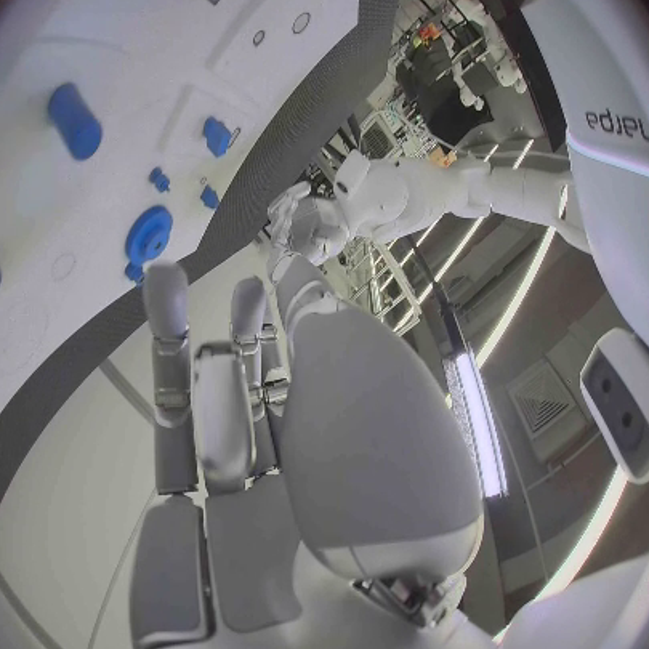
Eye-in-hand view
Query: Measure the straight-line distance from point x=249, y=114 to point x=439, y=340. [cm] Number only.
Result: 306.6
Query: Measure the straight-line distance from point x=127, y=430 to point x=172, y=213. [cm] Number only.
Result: 107.6
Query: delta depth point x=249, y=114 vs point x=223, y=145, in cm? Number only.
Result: 4.0
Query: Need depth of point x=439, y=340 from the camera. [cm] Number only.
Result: 275.1
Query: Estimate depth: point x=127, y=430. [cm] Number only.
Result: 74.8
